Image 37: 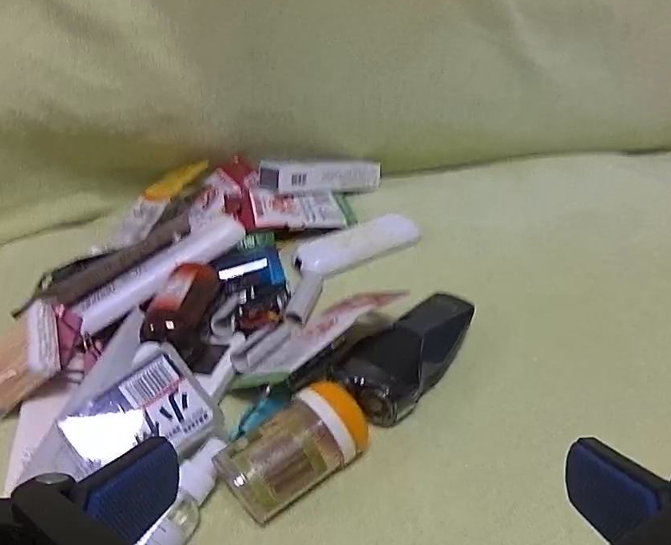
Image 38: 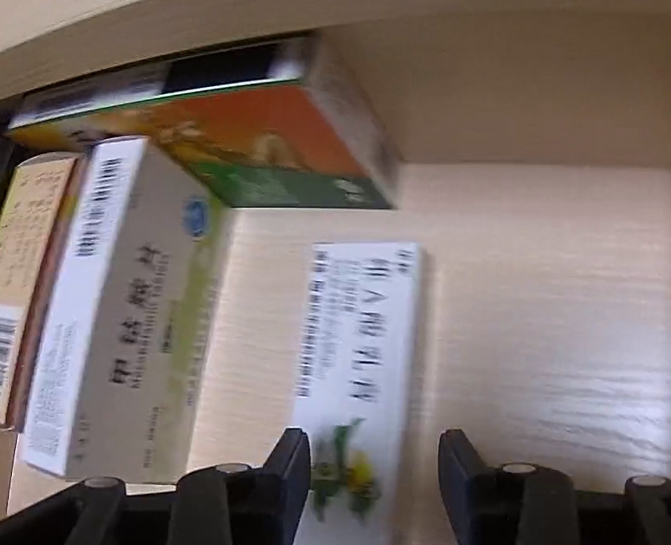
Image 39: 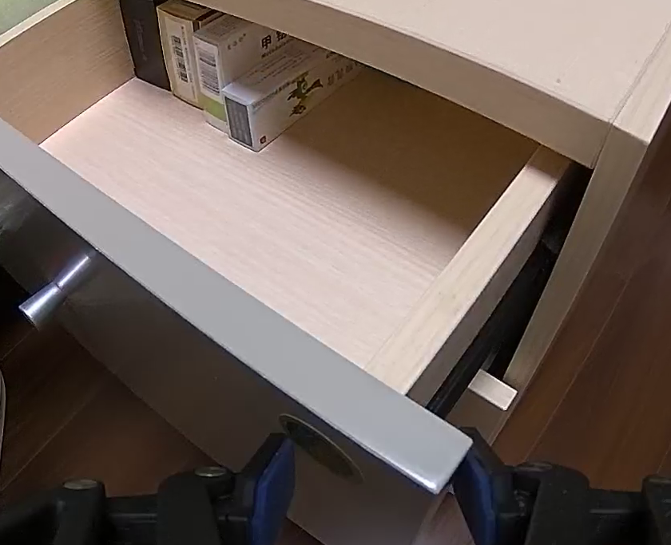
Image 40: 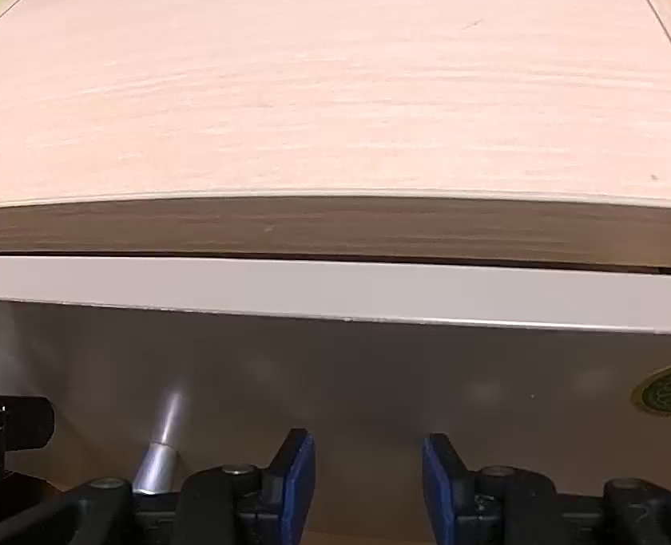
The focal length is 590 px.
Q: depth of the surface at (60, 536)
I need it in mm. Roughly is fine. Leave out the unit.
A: 75
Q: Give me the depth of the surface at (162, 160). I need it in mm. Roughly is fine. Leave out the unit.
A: 174
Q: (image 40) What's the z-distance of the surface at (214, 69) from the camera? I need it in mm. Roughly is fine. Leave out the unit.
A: 206
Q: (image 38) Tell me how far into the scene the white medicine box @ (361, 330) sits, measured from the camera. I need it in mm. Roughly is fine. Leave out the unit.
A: 162
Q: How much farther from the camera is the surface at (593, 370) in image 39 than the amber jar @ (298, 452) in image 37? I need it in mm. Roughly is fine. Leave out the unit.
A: 374
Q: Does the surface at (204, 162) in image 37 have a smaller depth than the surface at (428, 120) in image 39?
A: no
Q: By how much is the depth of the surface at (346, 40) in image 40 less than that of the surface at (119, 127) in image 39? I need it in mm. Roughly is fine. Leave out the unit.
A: 189
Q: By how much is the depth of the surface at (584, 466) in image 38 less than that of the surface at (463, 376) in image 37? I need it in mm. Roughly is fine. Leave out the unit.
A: 221
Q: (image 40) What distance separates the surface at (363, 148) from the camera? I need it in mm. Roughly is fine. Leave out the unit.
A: 160
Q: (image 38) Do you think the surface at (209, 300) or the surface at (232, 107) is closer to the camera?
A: surface at (232, 107)
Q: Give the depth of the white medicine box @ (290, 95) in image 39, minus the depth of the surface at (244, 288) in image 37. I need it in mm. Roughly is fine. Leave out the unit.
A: -72
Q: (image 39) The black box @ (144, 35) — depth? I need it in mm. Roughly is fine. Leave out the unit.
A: 383
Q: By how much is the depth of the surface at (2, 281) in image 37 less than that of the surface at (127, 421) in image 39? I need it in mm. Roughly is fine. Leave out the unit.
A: 109
